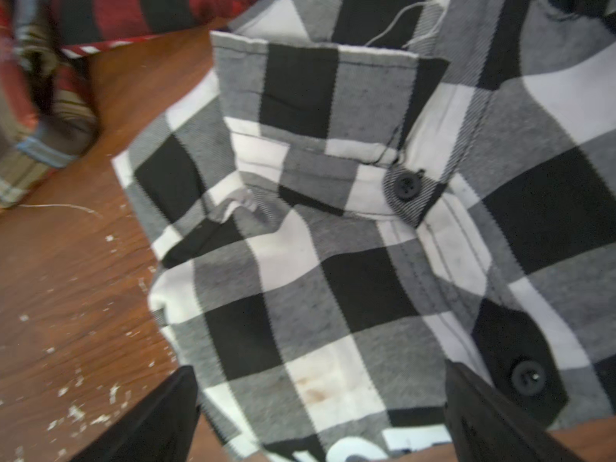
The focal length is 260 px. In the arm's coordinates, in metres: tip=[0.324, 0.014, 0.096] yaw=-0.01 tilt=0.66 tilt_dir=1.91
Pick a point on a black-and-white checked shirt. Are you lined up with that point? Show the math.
Black-and-white checked shirt: pixel (330, 240)
Spot straight below the gripper: (330, 346)
Offset right in the image ≈ -0.002 m
Offset up in the image ≈ 0.055 m
Image right, in the arm's axes = (cos(yaw), sin(yaw)) = (cos(-0.01), sin(-0.01)) = (1.000, -0.010)
Image up, in the arm's axes = (-sin(yaw), cos(yaw)) = (0.010, 1.000)
Move = offset right × image right + offset up × image up = -0.002 × (1.000, -0.010) + 0.055 × (0.010, 1.000) = (-0.001, 0.055) m
New position = tip + move = (0.324, 0.014) + (-0.001, 0.055) = (0.323, 0.069) m
Distance to move = √((-0.001)² + 0.055²) = 0.055 m
Lined up (within 0.02 m)? 0.055 ≥ 0.02, so no
